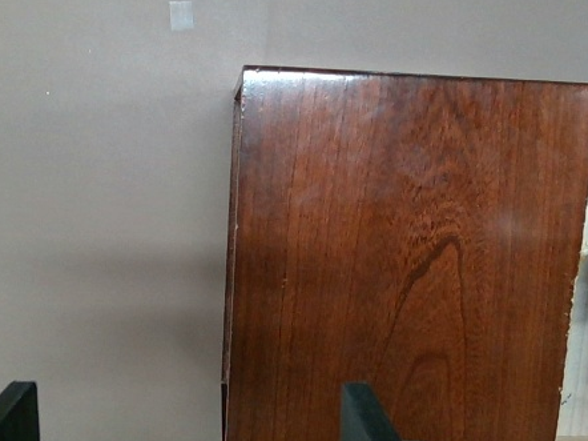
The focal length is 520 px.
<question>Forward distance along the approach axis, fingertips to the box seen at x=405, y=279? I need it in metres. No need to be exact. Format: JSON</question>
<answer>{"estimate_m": 0.21}</answer>
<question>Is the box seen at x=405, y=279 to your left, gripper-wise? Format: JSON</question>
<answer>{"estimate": false}</answer>
